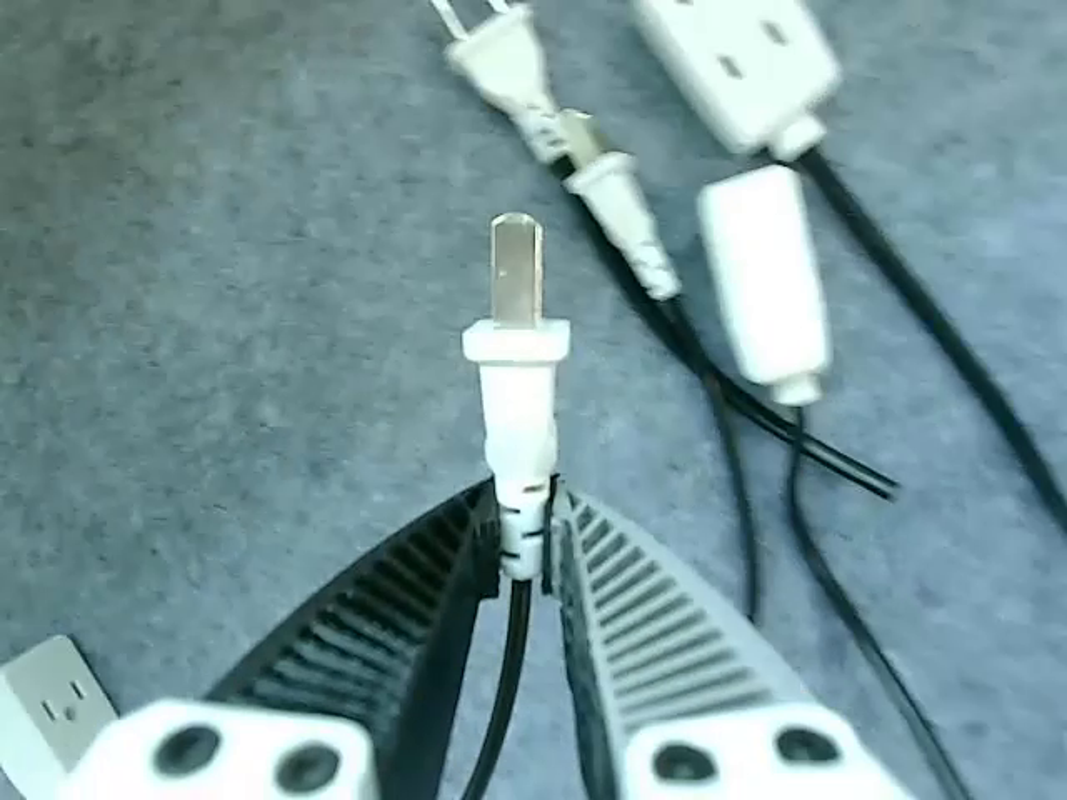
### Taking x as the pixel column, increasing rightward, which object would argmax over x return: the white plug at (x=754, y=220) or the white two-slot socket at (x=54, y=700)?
The white plug

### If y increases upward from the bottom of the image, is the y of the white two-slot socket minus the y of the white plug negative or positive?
Negative

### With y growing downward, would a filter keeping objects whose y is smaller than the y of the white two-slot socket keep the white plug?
Yes

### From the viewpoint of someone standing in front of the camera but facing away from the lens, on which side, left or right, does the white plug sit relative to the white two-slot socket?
Right

